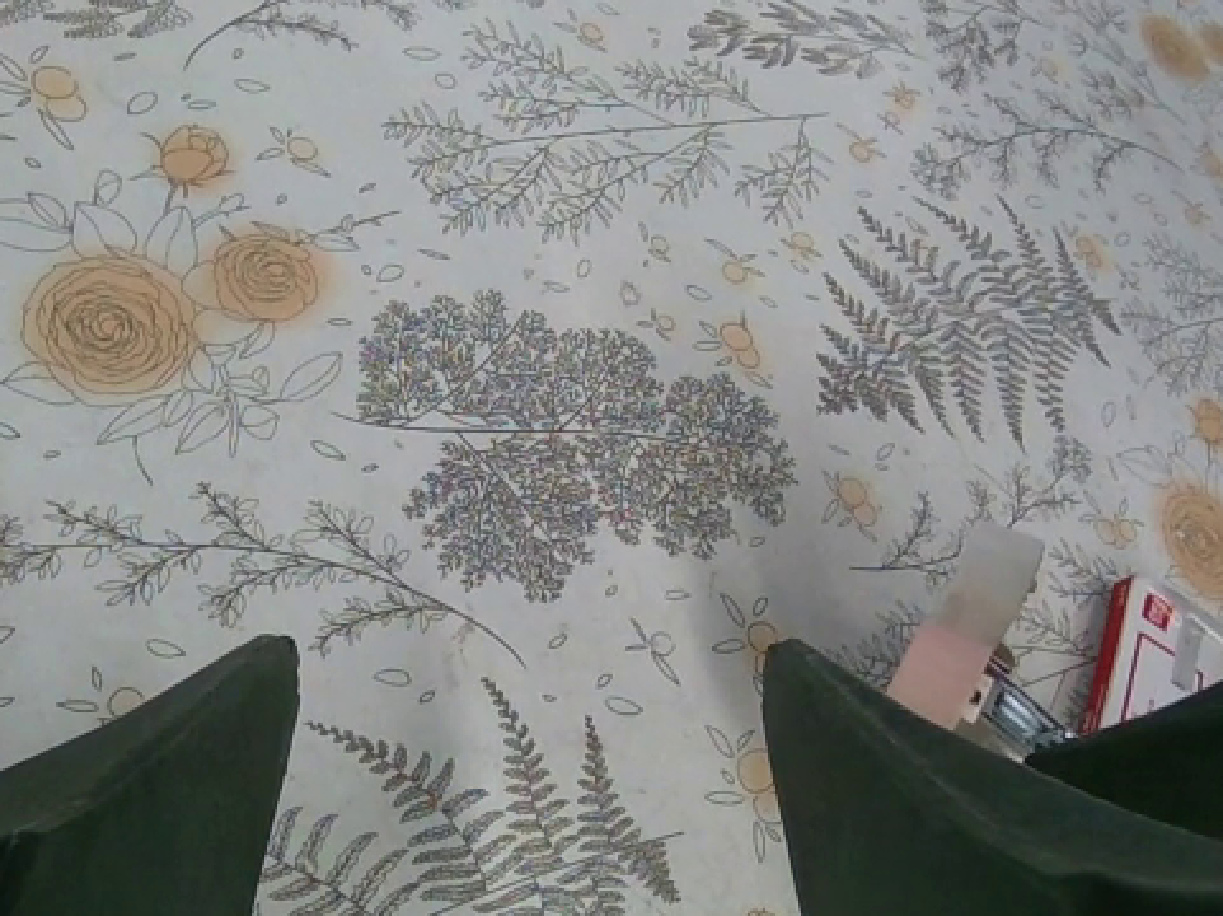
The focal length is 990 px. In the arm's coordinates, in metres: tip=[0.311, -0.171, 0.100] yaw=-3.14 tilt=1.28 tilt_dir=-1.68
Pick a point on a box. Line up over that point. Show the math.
Box: at (1163, 652)
Going straight down, the gripper lands at: (391, 756)
Offset right in the image ≈ 0.240 m
Offset up in the image ≈ 0.043 m
Image right, in the arm's axes = (cos(yaw), sin(yaw)) = (cos(-3.14), sin(-3.14)) = (-1.000, -0.002)
Image up, in the arm's axes = (-sin(yaw), cos(yaw)) = (0.002, -1.000)
Move = offset right × image right + offset up × image up = 0.240 × (-1.000, -0.002) + 0.043 × (0.002, -1.000) = (-0.240, -0.043) m
Goal = tip + move = (0.311, -0.171) + (-0.240, -0.043) = (0.071, -0.214) m
Length of the move = √((-0.240)² + (-0.043)²) = 0.244 m
Already lined up (within 0.02 m)? 0.244 ≥ 0.02, so no
